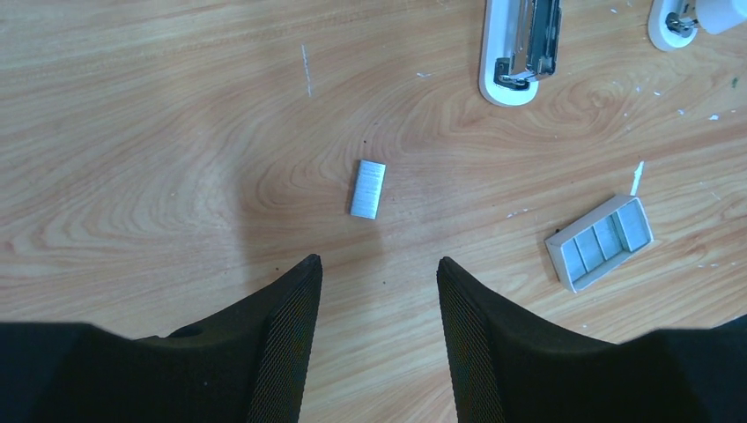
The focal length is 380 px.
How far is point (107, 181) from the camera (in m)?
0.16
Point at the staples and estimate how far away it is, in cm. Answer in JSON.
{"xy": [367, 188], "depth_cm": 17.8}
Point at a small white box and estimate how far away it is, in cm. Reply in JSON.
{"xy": [599, 242], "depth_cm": 21.3}
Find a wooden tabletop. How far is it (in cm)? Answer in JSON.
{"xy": [133, 133], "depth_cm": 15.7}
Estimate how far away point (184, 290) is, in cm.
16.9
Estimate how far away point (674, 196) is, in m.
0.23
